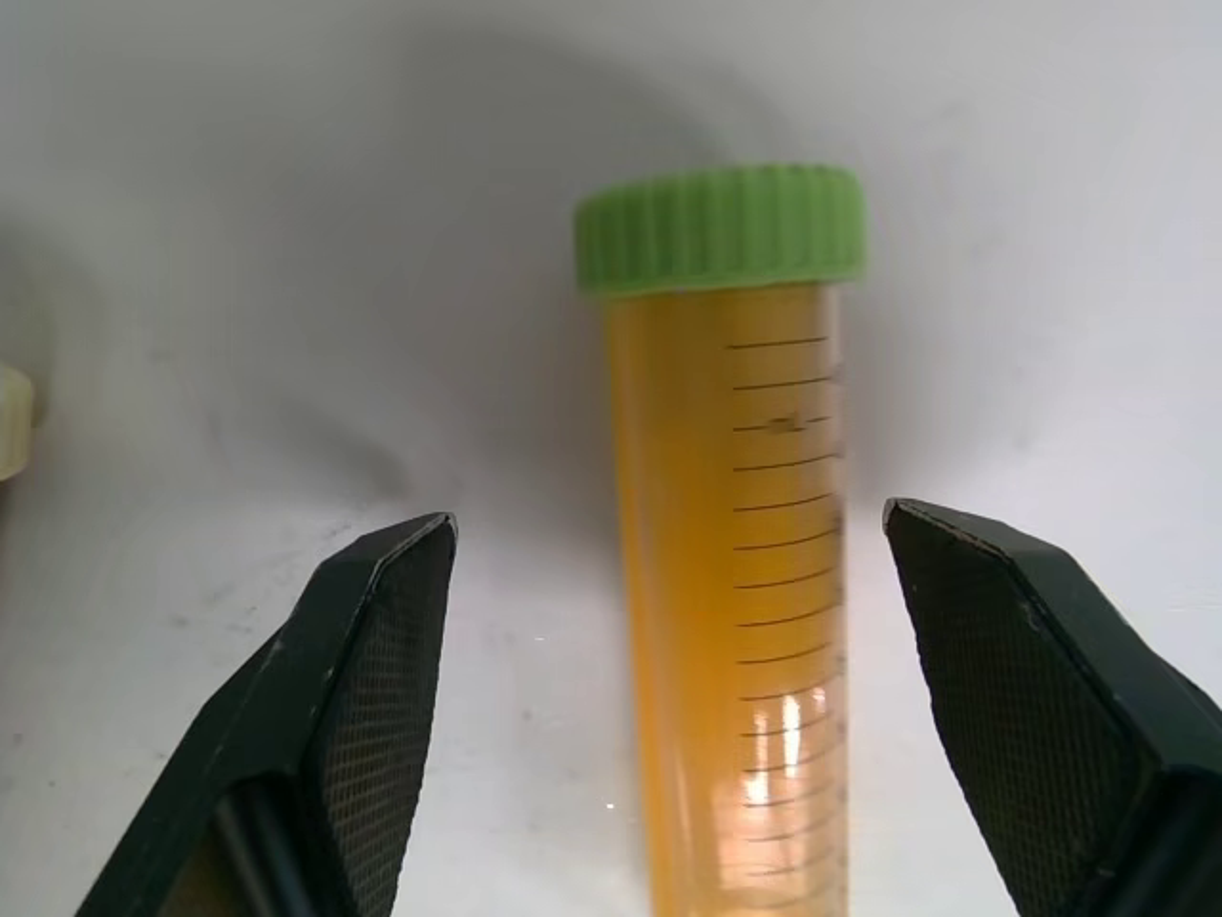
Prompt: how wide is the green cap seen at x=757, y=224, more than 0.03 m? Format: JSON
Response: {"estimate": false}

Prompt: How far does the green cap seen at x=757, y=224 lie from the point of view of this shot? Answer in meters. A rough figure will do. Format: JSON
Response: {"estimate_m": 0.08}

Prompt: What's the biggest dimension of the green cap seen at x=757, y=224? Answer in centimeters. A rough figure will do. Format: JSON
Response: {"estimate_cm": 3}

